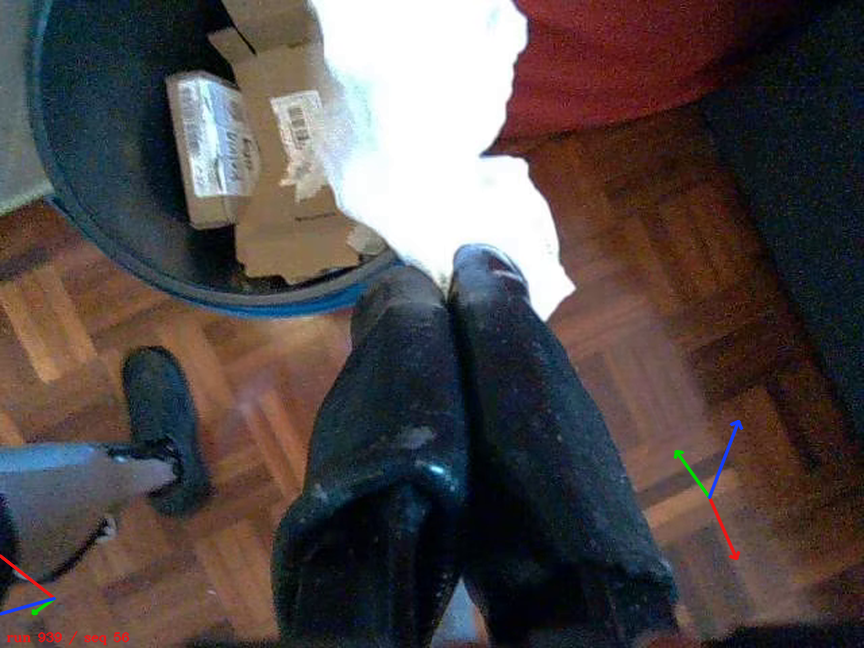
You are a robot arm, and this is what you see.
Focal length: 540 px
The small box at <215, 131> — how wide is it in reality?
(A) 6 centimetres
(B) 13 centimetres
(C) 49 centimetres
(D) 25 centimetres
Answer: A
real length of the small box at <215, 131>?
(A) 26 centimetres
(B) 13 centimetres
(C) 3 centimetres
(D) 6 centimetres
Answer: B
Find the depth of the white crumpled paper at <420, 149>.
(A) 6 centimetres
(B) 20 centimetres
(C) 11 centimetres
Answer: C
